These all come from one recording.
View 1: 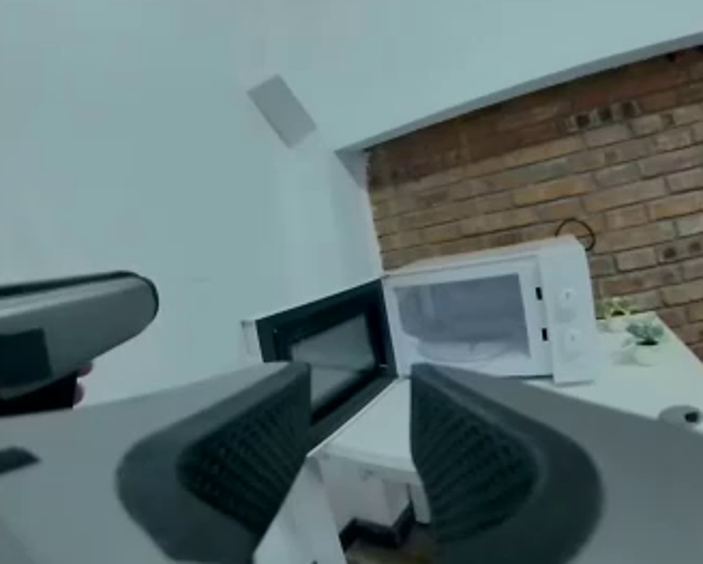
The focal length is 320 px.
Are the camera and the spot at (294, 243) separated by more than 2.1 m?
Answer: no
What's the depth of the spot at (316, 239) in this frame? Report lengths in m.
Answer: It's roughly 1.01 m from the lens.
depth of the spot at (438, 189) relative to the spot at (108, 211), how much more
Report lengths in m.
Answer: The spot at (438, 189) is 0.41 m farther back.
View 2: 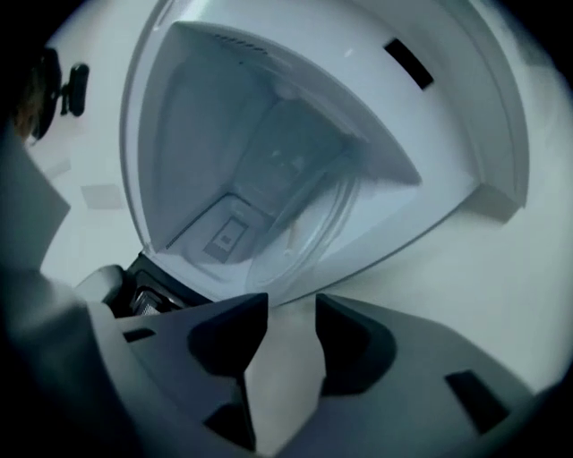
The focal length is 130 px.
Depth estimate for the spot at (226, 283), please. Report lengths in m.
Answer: I'd estimate 0.23 m.
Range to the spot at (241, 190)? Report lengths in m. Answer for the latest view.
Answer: Maybe 0.37 m.
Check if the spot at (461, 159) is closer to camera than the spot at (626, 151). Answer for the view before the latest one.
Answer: no
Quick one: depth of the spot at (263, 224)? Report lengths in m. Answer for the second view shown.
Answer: That's 0.40 m.
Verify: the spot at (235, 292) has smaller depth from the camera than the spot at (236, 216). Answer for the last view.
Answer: yes
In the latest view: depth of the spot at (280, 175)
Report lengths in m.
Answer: Depth: 0.33 m.
